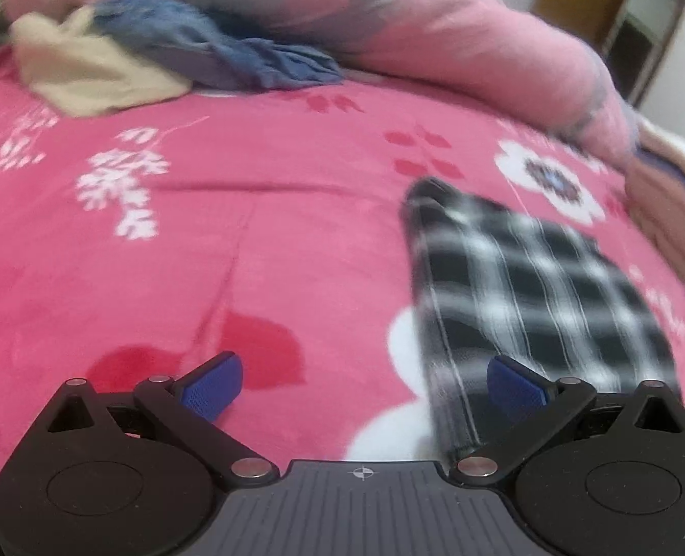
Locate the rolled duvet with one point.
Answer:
[415, 23]

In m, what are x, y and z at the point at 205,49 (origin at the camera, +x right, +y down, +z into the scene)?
(-0.164, -0.263, 0.362)

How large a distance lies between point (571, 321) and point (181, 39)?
0.476 m

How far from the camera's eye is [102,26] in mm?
315

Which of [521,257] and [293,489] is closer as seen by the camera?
[293,489]

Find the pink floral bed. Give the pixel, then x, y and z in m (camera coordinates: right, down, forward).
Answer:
(261, 238), at (-0.053, -0.026, 0.243)

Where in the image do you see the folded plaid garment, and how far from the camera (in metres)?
[532,299], 0.240 metres

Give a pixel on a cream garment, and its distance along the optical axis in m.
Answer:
(88, 74), 0.309 m

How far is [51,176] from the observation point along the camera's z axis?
217 mm

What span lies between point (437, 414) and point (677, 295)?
51.8cm

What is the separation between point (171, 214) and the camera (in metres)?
0.233

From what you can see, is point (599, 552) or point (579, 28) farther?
point (579, 28)

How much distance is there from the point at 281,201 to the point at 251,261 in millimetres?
73

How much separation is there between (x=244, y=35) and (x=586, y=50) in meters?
0.795

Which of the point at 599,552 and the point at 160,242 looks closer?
the point at 599,552

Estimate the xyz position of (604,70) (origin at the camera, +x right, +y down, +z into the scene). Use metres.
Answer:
(0.697, -0.557, 0.724)

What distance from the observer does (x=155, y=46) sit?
337 millimetres

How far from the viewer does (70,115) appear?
290 millimetres

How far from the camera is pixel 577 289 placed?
25.7 cm

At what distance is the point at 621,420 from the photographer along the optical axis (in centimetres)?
6.4

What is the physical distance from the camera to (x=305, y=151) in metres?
0.355
